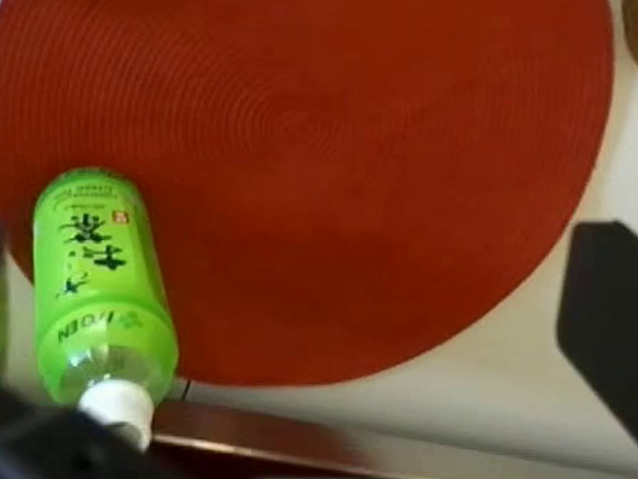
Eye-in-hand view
Prompt: The surface at (419,437) and the red placemat at pixel (321,54): which is further from the camera?
Response: the surface at (419,437)

Prompt: Say the depth of the surface at (502,239). Roughly is fine.
Response: Approximately 675 millimeters.

Prompt: Is the surface at (43,141) more than 350 millimeters from where the picture was taken? Answer yes or no.
Response: Yes

